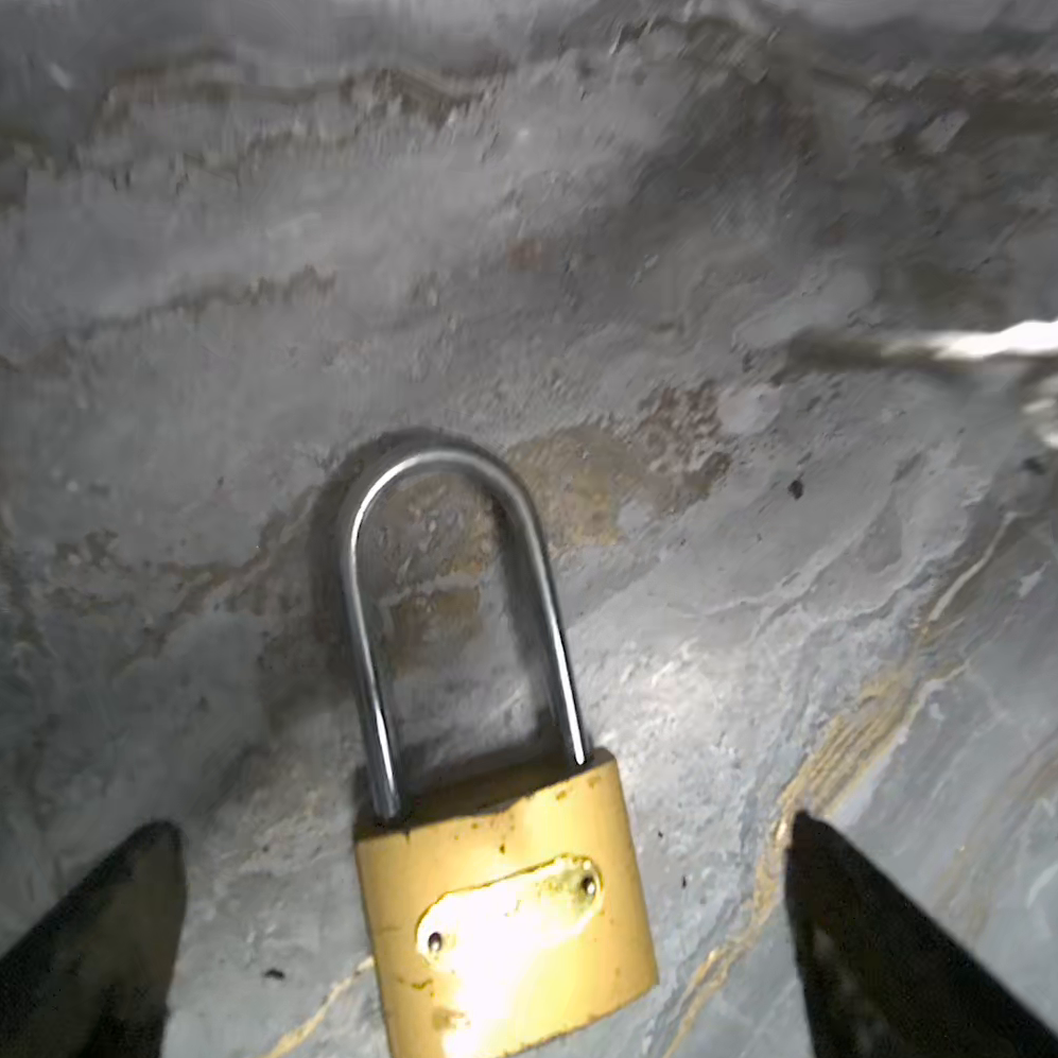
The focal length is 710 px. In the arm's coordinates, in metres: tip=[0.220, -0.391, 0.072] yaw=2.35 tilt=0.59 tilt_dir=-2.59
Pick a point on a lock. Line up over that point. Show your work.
Lock: at (501, 923)
Where the gripper would land: (438, 739)
Offset right in the picture ~ 0.011 m
Offset up in the picture ~ -0.030 m
Picture right, in the arm's axes = (cos(yaw), sin(yaw)) = (cos(2.35), sin(2.35)) = (-0.703, 0.711)
Picture up, in the arm's axes = (-sin(yaw), cos(yaw)) = (-0.711, -0.703)
Move = offset right * picture right + offset up * picture up = 0.011 * (-0.703, 0.711) + (-0.030) * (-0.711, -0.703) = (0.014, 0.029) m
Goal = tip + move = (0.220, -0.391) + (0.014, 0.029) = (0.234, -0.362) m
Distance to move = sqrt(0.014**2 + 0.029**2) = 0.032 m
Already lined up (within 0.02 m)? 0.032 >= 0.02, so no
